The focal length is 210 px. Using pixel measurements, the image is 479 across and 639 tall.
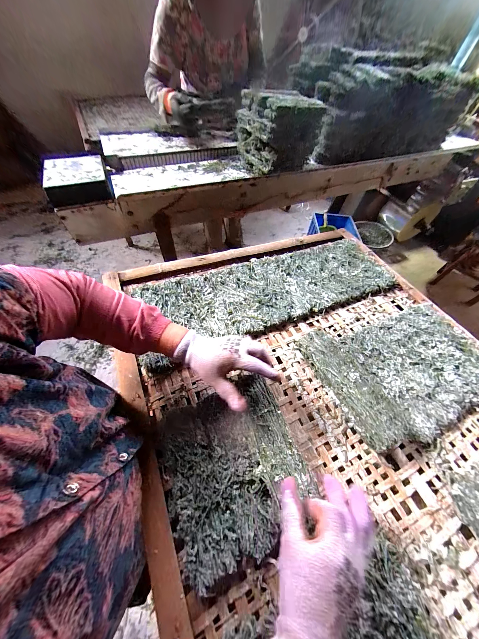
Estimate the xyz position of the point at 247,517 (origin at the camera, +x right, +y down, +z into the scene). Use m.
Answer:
(0.011, 0.277, 0.293)

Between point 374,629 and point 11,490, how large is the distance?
0.405 meters

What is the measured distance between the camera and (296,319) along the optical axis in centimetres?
48.8

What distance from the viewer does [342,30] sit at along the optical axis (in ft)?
4.512

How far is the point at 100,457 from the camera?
248 millimetres

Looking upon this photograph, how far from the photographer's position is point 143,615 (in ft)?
2.586

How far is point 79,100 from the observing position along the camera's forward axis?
5.768ft

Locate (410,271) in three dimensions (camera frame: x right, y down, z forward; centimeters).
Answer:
(176.2, -49.5, 216.3)

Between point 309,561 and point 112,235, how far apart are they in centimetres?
109.6

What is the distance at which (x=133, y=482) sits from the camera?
275 mm

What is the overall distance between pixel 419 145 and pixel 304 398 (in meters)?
1.384

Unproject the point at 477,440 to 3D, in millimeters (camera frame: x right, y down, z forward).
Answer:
(430, 218, 378)

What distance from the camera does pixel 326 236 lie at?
2.411 feet

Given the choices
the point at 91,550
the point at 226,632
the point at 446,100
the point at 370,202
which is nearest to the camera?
the point at 91,550

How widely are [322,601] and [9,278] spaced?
43.4 centimetres

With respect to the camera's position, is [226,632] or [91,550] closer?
[91,550]

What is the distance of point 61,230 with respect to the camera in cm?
199.9

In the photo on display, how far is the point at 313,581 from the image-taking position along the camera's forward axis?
0.196m

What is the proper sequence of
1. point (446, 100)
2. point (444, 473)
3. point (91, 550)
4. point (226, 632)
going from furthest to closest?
point (446, 100)
point (444, 473)
point (226, 632)
point (91, 550)

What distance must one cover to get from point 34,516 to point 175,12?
4.788ft

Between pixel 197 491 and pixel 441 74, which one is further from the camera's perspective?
pixel 441 74

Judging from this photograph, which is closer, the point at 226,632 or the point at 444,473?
the point at 226,632

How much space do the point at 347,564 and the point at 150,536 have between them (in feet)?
0.797
